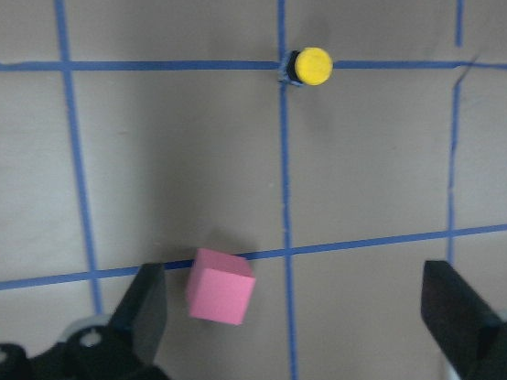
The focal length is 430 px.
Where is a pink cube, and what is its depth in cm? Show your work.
Position in the image: (221, 281)
Endpoints: (212, 320), (227, 255)
Size in the image = √((227 - 212)² + (320 - 255)²) = 67 px
Actual size ≈ 7.6 cm
Depth = focal length · actual size / size in the image = 430 · 7.6 / 67 = 48.8 cm
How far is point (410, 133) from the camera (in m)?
0.566
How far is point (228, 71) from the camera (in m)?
0.493
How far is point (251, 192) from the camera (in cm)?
52.7
